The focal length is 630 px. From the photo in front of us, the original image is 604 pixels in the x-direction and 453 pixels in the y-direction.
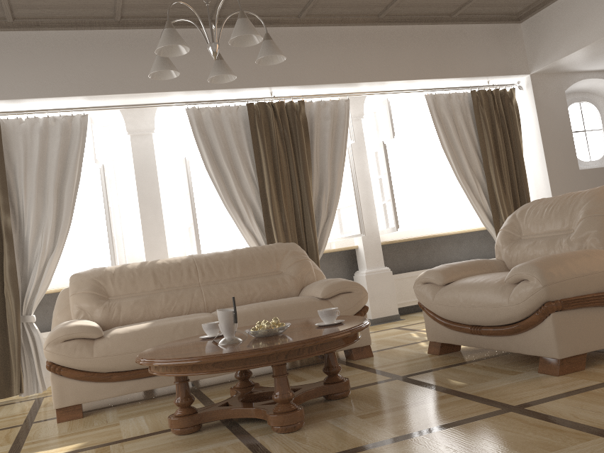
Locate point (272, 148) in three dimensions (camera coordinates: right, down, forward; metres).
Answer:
(-0.27, -0.70, 5.66)

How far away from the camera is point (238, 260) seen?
4.78 m

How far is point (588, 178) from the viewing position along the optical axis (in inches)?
261

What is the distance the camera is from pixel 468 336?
3707 mm

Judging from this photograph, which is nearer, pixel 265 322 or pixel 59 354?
pixel 265 322

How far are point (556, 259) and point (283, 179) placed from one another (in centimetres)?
298

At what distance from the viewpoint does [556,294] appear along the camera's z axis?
119 inches

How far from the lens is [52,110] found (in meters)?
5.09

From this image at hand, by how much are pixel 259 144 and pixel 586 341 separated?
3366 millimetres

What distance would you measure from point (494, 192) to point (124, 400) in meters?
4.10

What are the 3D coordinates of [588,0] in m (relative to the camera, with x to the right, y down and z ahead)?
(2.62, -2.06, 5.68)

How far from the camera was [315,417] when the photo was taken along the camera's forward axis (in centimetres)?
293

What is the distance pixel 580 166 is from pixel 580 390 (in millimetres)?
4827

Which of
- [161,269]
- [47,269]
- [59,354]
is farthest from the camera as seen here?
[47,269]

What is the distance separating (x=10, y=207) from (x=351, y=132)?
124 inches

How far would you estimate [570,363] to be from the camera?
3035 mm

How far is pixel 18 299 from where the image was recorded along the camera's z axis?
192 inches

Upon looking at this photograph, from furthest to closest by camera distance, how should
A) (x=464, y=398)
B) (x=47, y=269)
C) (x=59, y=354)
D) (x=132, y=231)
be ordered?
(x=132, y=231), (x=47, y=269), (x=59, y=354), (x=464, y=398)

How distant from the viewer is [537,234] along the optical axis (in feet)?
12.8

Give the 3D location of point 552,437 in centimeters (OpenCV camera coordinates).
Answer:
(86, 72, 217)

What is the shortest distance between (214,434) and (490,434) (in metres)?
1.25

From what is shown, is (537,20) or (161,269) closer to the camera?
(161,269)
